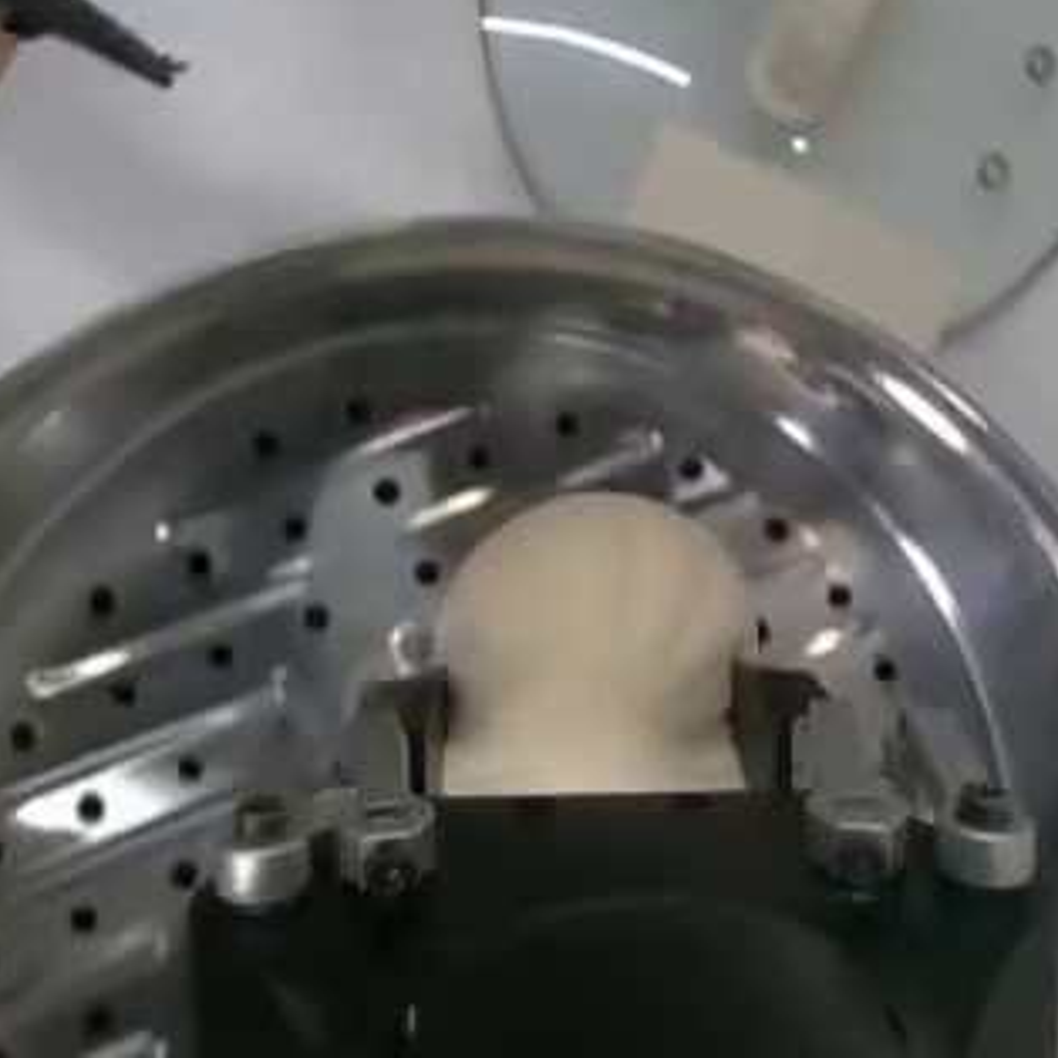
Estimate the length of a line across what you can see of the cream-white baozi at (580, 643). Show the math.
Physical size ≈ 6.7 cm
Edges: (436, 643), (746, 643)
Size in pixels = 746 − 436 = 310 px
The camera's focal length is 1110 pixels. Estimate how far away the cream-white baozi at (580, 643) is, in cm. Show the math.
Depth = focal length × physical size / size in pixels = 1110 × 6.7 / 310 = 24.0 cm
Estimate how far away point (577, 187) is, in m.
0.447
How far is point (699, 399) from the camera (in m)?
0.278
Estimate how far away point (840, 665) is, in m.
0.285
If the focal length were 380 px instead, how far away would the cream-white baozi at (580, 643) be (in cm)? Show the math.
Depth = focal length × physical size / size in pixels = 380 × 6.7 / 310 = 8.2 cm
